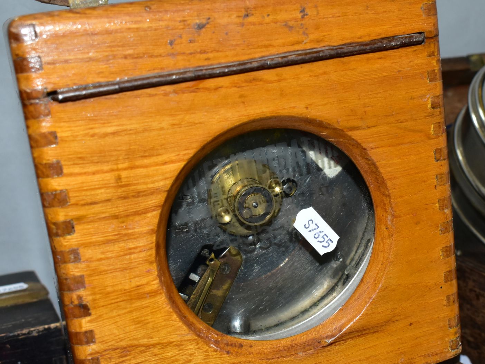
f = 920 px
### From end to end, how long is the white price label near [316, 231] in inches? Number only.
1.0

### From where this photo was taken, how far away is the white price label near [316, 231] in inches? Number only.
18.0

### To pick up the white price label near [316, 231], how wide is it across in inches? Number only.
0.5

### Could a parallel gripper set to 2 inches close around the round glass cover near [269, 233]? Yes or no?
No

